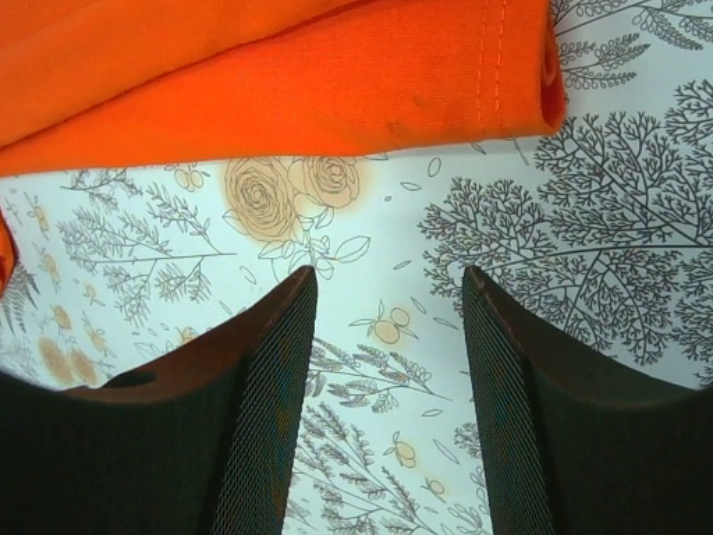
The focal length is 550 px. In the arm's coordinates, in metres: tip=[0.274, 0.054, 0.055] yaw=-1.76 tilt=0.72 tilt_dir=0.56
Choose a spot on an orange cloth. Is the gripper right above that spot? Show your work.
Orange cloth: pixel (446, 57)
Spot straight below the gripper: (457, 222)
Gap right in the image ≈ 0.002 m
Gap up in the image ≈ 0.055 m
Image right, in the arm's axes = (cos(yaw), sin(yaw)) = (cos(-1.76), sin(-1.76)) = (-0.188, -0.982)
Image up, in the arm's axes = (-sin(yaw), cos(yaw)) = (0.982, -0.188)
Move = gap right × image right + gap up × image up = 0.002 × (-0.188, -0.982) + 0.055 × (0.982, -0.188) = (0.054, -0.012) m
Goal = tip + move = (0.274, 0.054) + (0.054, -0.012) = (0.328, 0.042) m
Distance to move = √(0.054² + (-0.012)²) = 0.055 m
Lined up (within 0.02 m)? 0.055 ≥ 0.02, so no
